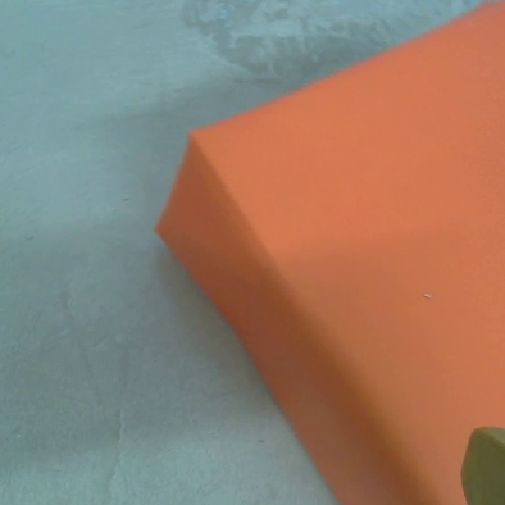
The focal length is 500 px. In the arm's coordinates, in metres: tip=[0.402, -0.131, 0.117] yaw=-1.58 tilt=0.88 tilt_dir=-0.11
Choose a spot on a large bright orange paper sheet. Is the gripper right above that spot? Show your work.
Large bright orange paper sheet: at (401, 230)
Spot straight below the gripper: (178, 472)
Offset right in the image ≈ 0.060 m
Offset up in the image ≈ 0.067 m
Image right, in the arm's axes = (cos(yaw), sin(yaw)) = (cos(-1.58), sin(-1.58)) = (-0.009, -1.000)
Image up, in the arm's axes = (-sin(yaw), cos(yaw)) = (1.000, -0.009)
Move = offset right · image right + offset up · image up = 0.060 · (-0.009, -1.000) + 0.067 · (1.000, -0.009) = (0.066, -0.061) m
Target = tip + move = (0.402, -0.131) + (0.066, -0.061) = (0.468, -0.192) m
Length of the move = √(0.066² + (-0.061)²) = 0.090 m
Lined up (within 0.02 m)? 0.090 ≥ 0.02, so no
